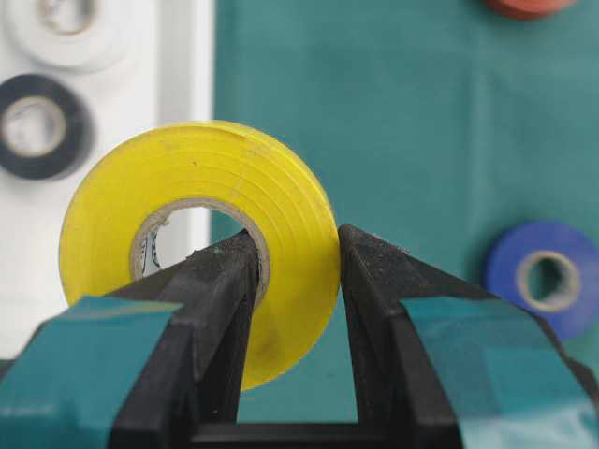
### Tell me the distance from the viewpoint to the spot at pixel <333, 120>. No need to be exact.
39 centimetres

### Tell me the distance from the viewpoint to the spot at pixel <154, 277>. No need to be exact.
12 centimetres

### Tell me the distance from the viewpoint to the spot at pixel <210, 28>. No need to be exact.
35 centimetres

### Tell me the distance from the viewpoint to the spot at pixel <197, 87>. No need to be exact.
35 centimetres

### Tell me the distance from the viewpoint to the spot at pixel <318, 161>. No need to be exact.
39 centimetres

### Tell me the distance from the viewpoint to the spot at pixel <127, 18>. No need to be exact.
38 centimetres

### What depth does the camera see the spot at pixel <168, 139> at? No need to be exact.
14 centimetres

